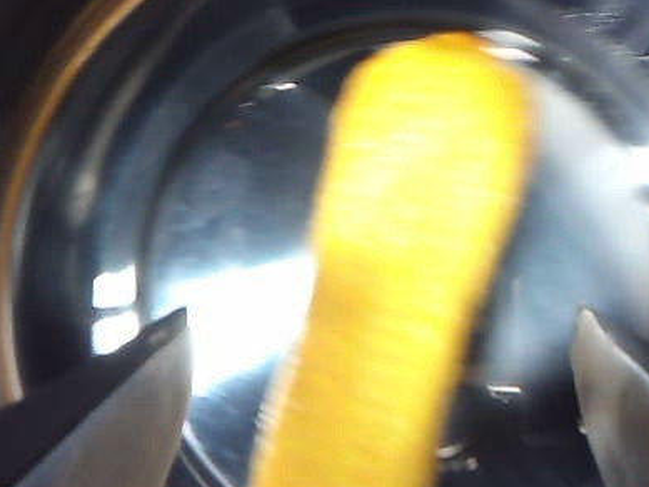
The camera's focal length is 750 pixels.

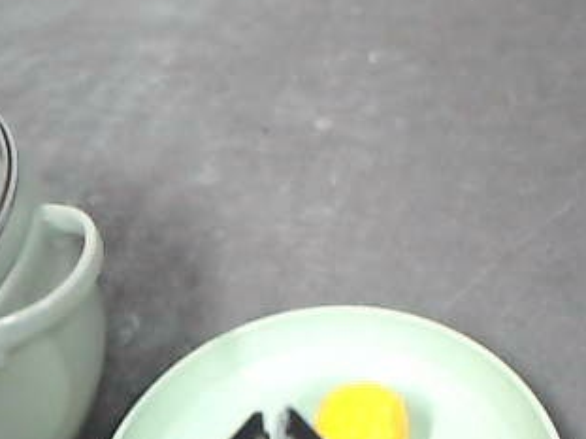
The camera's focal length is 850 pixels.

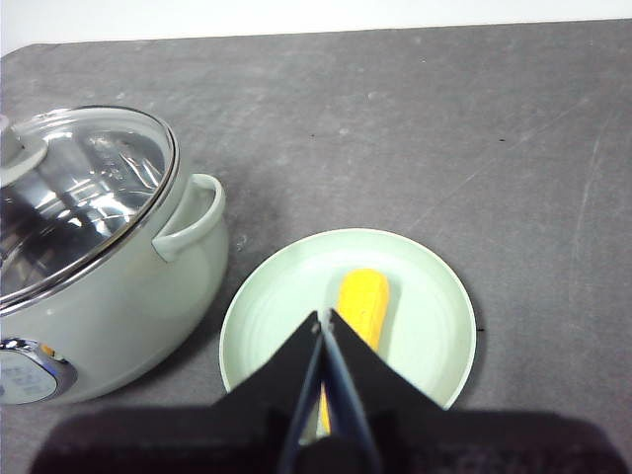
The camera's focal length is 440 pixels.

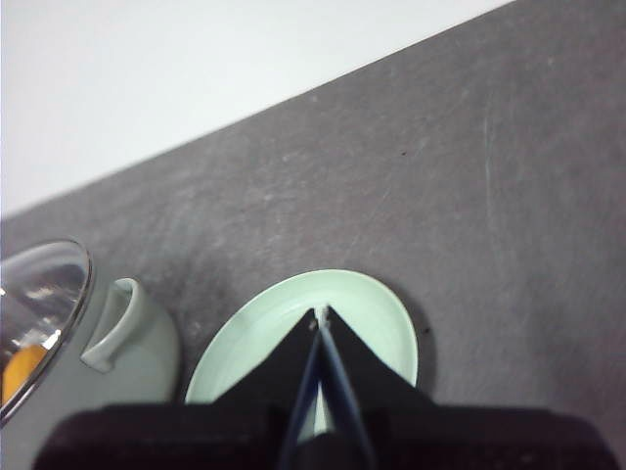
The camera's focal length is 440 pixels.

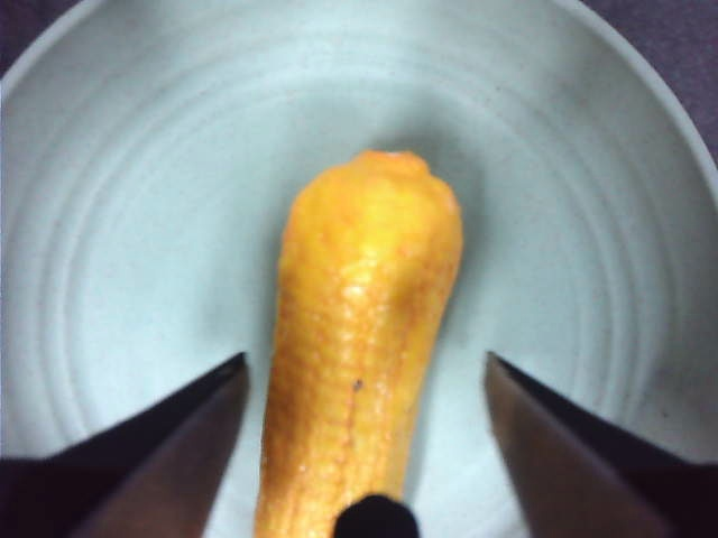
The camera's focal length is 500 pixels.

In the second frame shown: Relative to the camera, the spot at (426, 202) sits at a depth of 51 cm.
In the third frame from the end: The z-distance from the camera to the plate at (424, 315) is 37 cm.
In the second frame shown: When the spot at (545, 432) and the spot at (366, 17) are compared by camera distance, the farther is the spot at (366, 17).
